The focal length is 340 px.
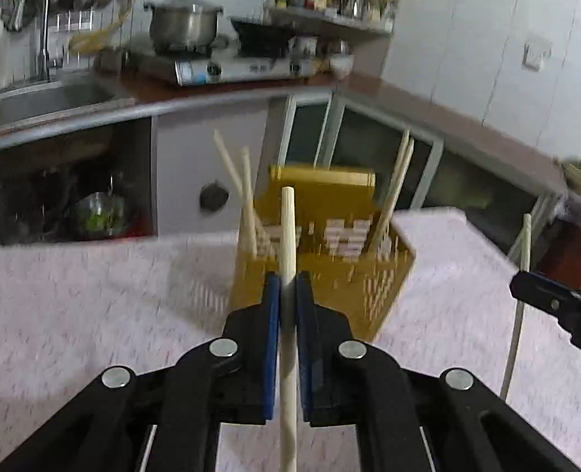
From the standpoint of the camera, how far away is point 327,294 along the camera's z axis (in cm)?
30.0

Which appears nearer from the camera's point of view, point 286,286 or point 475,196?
point 286,286

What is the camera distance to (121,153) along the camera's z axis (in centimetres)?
104.6

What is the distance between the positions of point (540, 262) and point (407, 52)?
139.9cm

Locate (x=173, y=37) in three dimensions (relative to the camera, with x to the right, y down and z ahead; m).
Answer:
(-0.396, -0.655, 0.966)

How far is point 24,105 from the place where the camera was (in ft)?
2.357

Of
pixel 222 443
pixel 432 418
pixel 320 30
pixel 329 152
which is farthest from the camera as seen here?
pixel 320 30

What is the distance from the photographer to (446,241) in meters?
0.561

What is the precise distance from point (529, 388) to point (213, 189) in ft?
4.003

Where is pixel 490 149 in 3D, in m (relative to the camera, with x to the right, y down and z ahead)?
(0.816, -0.333, 1.199)

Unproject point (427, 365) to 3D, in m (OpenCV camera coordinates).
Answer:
(0.154, 0.149, 0.349)

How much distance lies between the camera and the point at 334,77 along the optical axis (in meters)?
1.652

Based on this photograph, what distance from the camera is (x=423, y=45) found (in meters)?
1.627

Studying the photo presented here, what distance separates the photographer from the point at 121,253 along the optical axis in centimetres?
39.8

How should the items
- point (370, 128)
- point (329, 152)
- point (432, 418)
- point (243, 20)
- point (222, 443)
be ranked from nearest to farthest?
point (432, 418)
point (222, 443)
point (243, 20)
point (370, 128)
point (329, 152)

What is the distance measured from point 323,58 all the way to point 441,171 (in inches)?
35.97

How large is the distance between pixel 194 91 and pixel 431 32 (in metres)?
1.419

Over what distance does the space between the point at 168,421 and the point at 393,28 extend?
2.144 metres

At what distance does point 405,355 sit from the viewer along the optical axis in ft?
1.174

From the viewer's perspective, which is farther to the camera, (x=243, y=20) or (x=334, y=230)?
(x=243, y=20)

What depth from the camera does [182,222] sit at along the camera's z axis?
1.263m

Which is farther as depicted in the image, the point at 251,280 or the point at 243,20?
the point at 243,20
